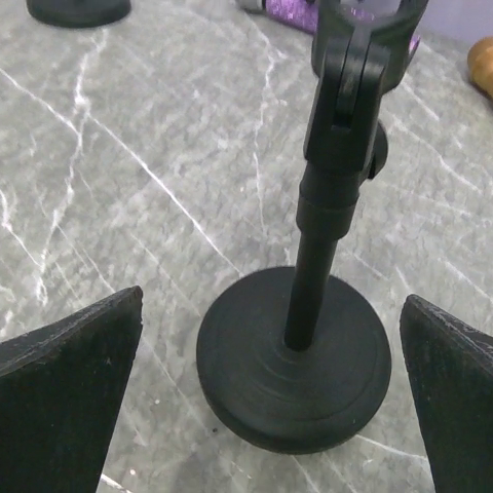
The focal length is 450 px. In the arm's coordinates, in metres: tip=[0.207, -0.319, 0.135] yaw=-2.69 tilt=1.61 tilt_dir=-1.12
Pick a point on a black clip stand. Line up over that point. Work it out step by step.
Black clip stand: pixel (294, 364)
Where the gripper would land: (255, 419)
Error right in the image ≈ 0.019 m
Error up in the image ≈ 0.031 m
Image right, in the arm's axes = (cos(yaw), sin(yaw)) = (cos(-2.69), sin(-2.69)) = (-0.900, -0.436)
Image up, in the arm's axes = (-sin(yaw), cos(yaw)) = (0.436, -0.900)
Move = error right × image right + error up × image up = 0.019 × (-0.900, -0.436) + 0.031 × (0.436, -0.900) = (-0.004, -0.036) m
Target = tip + move = (0.207, -0.319) + (-0.004, -0.036) = (0.203, -0.355) m
Distance to move = √((-0.004)² + (-0.036)²) = 0.036 m
Lined up to begin with (within 0.02 m)? 0.036 ≥ 0.02, so no
